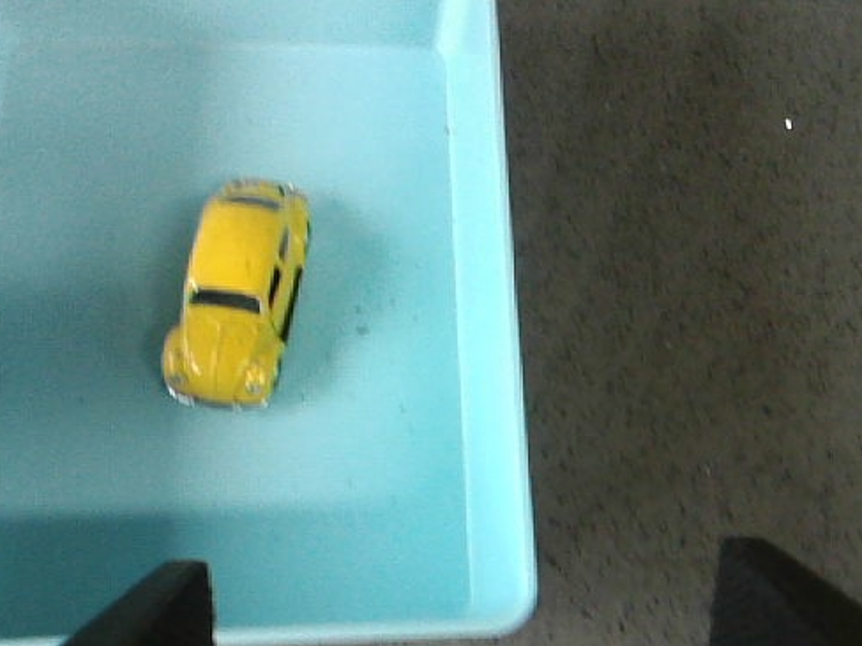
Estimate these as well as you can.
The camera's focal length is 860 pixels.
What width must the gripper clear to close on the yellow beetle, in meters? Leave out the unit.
0.046
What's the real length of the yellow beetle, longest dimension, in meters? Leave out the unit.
0.103
